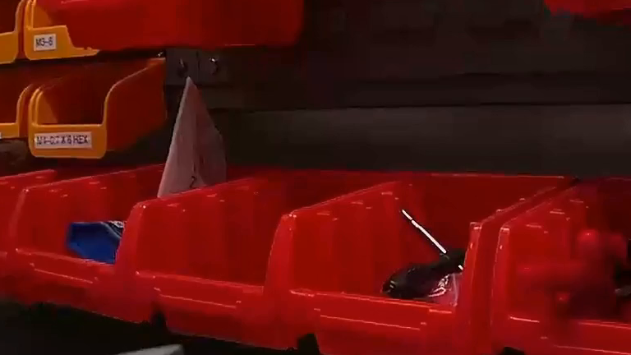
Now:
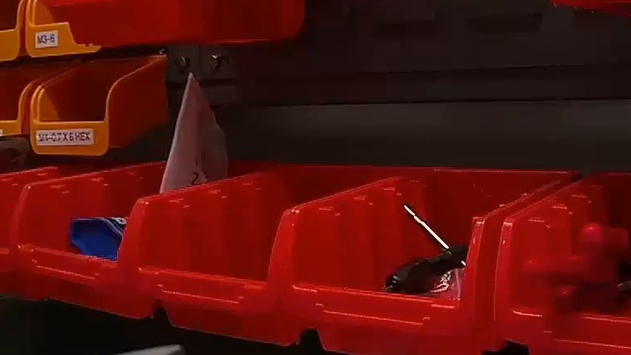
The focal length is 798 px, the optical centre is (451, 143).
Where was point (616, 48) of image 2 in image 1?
[614, 54]
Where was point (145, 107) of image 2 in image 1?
[144, 110]
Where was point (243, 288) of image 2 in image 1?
[241, 292]
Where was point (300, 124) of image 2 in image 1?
[298, 128]
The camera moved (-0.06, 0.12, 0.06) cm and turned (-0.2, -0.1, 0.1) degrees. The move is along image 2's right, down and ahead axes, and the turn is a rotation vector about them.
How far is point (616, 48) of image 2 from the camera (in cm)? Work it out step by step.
Match in image 1: (614, 54)
Lens distortion: small
Corrected for the turn = (614, 54) rotated by (0.2, 0.1, -0.1) degrees = (615, 51)
Parallax in y = 51 - 48 = 3 px, too small to triangulate
Estimated depth ≈ 48.9 cm
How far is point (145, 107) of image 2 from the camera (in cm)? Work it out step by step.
Match in image 1: (144, 110)
Lens distortion: small
Corrected for the turn = (144, 110) rotated by (0.2, 0.1, -0.1) degrees = (145, 108)
Parallax in y = 108 - 107 = 1 px, too small to triangulate
Estimated depth ≈ 61.4 cm
